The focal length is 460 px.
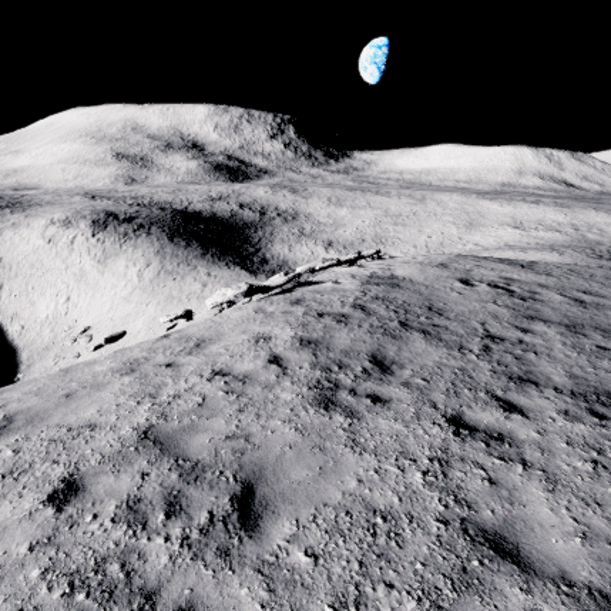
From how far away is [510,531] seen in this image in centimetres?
419

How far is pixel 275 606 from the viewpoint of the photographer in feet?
11.7

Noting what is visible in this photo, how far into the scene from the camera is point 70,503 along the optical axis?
4840mm

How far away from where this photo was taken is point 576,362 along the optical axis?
8.19 meters

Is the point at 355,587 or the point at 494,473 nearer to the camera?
the point at 355,587

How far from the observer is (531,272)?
1693cm

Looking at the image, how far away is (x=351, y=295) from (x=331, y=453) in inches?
328

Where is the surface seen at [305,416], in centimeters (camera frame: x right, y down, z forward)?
(3, 158, 644)

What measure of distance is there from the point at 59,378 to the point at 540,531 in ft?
26.6

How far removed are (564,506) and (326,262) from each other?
1607 cm

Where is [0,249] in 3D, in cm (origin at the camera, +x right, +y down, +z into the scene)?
(-4431, -802, 7186)

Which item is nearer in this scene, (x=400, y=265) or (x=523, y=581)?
(x=523, y=581)

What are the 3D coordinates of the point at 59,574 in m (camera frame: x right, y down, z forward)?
(-2.01, 2.24, 3.94)

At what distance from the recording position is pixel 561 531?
13.7ft

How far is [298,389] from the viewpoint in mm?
7280

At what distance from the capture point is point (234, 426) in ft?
20.4

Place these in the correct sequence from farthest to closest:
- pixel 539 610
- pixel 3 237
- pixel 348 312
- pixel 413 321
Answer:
pixel 3 237 > pixel 348 312 > pixel 413 321 > pixel 539 610

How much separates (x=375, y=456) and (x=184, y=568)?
2441 millimetres

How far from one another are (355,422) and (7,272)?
76365 millimetres

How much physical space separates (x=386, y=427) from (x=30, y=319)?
68.5 metres

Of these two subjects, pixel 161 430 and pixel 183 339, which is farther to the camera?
pixel 183 339

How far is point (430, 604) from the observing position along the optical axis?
3.51 m

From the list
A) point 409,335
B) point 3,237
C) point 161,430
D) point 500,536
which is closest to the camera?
point 500,536
